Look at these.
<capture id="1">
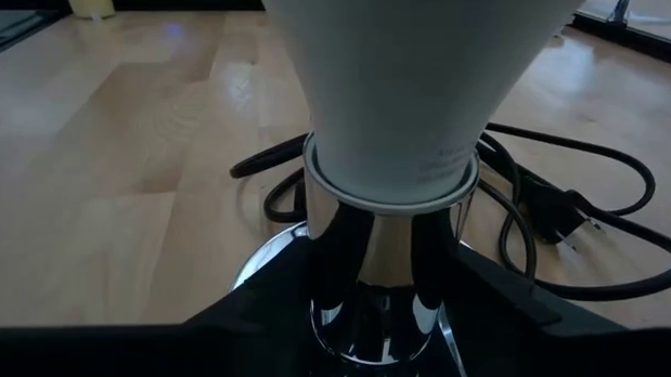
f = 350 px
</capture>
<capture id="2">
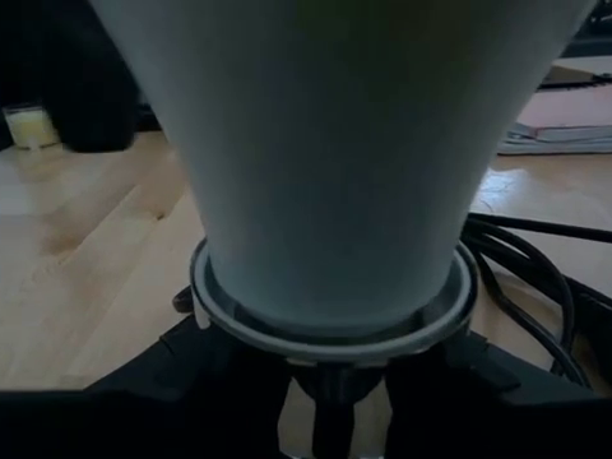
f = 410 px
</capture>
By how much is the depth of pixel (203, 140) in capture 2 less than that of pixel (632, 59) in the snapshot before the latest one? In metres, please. 0.389 m.
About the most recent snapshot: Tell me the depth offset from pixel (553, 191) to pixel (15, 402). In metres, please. About -0.246 m.
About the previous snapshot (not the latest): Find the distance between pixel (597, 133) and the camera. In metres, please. About 0.268 m.
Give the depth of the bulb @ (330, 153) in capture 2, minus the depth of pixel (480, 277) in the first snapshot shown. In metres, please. -0.026 m.
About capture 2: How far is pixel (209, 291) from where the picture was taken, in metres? About 0.075 m.
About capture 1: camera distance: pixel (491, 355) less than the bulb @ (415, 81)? No.
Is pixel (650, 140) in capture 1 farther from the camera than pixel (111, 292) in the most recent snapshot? Yes.
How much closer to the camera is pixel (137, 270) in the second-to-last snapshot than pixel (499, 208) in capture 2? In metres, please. 0.111 m.
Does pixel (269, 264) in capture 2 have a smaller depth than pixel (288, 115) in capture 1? Yes.
